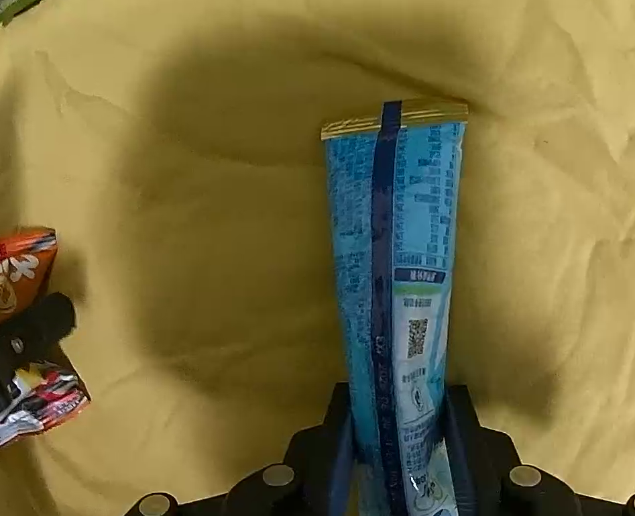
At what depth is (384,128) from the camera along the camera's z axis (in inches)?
3.36

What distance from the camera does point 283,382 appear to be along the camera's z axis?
0.363 feet

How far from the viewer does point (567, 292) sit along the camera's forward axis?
9.4 cm

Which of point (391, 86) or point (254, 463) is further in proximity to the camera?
point (254, 463)

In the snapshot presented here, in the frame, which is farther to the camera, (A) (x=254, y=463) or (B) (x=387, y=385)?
(A) (x=254, y=463)

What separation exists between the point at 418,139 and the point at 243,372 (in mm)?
76

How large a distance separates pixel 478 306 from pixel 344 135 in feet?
0.18

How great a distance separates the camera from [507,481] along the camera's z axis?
0.200ft

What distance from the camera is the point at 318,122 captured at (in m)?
0.10

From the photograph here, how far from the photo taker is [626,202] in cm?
8.8

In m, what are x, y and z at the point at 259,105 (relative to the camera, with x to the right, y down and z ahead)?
(-0.016, -0.038, 0.099)

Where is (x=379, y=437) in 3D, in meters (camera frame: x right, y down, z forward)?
(0.013, 0.040, 0.087)

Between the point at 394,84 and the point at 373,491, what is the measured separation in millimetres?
99

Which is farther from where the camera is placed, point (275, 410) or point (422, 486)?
point (275, 410)

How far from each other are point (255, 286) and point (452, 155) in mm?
58

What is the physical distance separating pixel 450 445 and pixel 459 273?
0.141ft

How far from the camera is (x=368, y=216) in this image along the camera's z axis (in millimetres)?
87

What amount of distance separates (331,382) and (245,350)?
2.5 cm

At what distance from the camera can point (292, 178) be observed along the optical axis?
3.99 inches

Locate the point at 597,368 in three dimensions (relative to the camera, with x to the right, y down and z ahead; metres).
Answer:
(0.078, 0.031, 0.094)

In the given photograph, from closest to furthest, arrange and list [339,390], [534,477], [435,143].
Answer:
[534,477] → [435,143] → [339,390]

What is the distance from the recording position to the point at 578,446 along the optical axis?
97 mm

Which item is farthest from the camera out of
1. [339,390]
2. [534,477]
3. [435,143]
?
[339,390]
